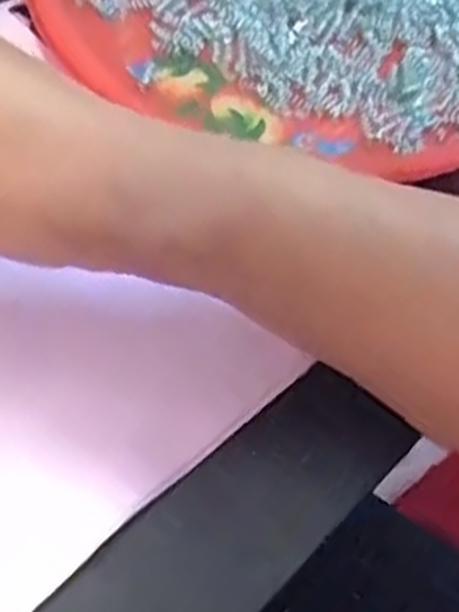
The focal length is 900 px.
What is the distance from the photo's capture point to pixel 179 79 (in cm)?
37.9

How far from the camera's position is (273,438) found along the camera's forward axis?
0.34 m

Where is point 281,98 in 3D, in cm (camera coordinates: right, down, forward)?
(2.2, -8.6, 37.2)

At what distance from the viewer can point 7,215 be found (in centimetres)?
22.8

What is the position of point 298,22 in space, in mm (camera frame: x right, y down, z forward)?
(30, -124, 389)

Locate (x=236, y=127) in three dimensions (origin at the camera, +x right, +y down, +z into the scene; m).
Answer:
(0.003, -0.074, 0.369)

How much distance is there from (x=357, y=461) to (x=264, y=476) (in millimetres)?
35

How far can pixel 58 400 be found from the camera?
298mm

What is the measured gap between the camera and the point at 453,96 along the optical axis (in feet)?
1.26

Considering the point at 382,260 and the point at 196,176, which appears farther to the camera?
the point at 382,260

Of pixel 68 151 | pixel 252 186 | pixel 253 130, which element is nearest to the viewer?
pixel 68 151

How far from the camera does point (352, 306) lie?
0.28m

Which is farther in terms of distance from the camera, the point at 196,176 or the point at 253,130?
the point at 253,130

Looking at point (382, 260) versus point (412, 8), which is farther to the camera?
point (412, 8)

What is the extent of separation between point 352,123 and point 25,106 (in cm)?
18.2

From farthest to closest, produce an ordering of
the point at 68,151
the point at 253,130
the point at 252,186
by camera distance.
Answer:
the point at 253,130, the point at 252,186, the point at 68,151

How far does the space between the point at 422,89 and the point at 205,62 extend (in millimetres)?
94

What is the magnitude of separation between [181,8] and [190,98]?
49 millimetres

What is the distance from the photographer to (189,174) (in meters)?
0.24

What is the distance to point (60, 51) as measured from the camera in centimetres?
35.0

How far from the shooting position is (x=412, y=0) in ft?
1.30

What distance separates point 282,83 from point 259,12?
4.0cm

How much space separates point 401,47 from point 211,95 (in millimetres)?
88
